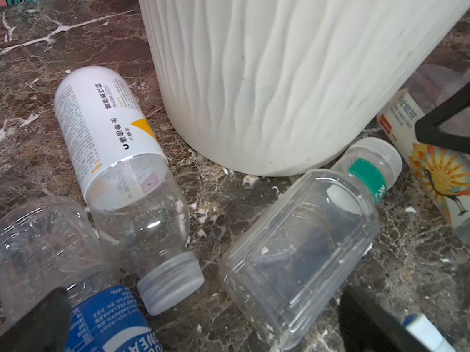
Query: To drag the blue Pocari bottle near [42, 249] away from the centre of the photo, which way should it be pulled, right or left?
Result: left
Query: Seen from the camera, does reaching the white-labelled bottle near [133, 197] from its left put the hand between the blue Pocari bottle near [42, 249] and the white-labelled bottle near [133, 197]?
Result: yes
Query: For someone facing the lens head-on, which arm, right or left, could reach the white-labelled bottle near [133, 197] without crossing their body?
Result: right
